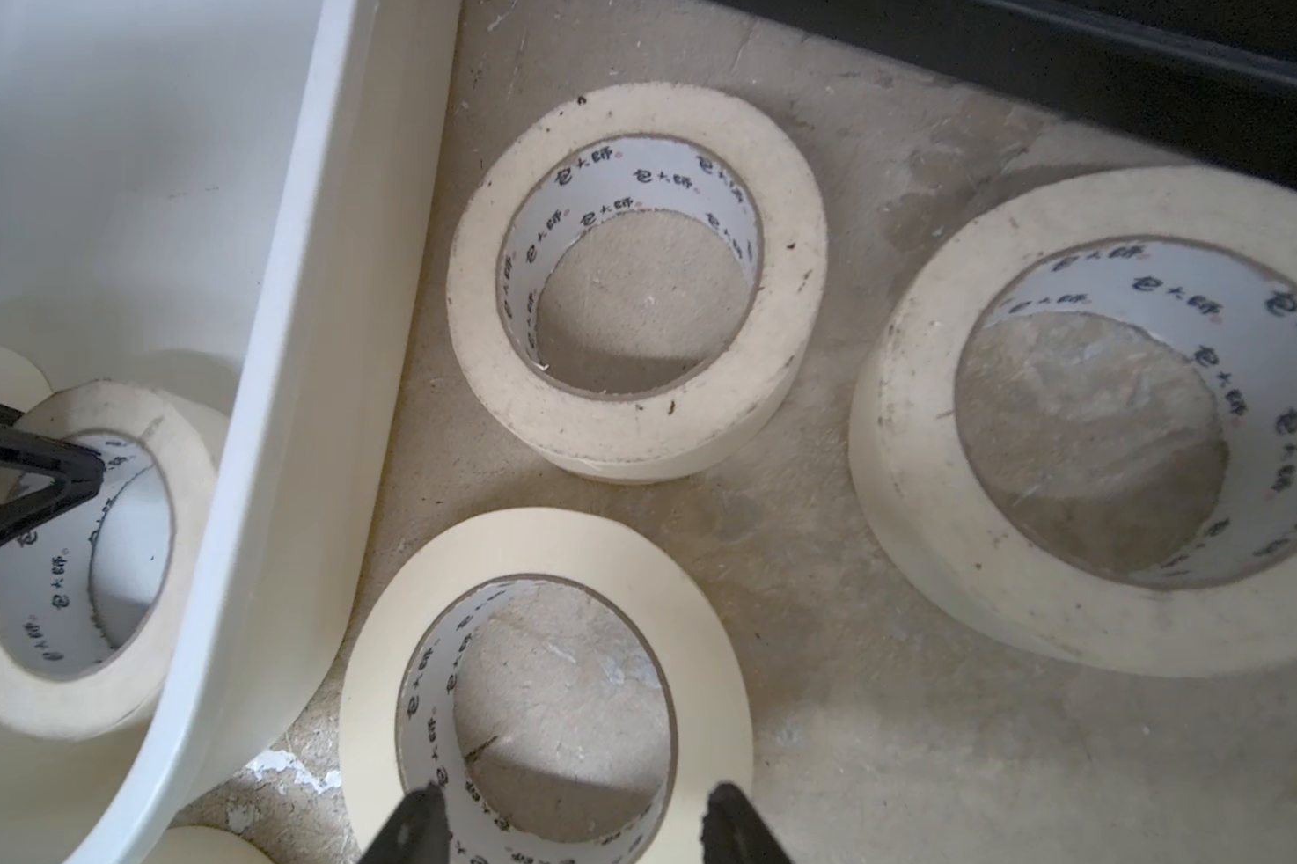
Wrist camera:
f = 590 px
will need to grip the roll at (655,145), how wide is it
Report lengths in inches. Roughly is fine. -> Approximately 4 in
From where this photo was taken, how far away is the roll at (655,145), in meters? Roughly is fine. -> Approximately 0.19 m
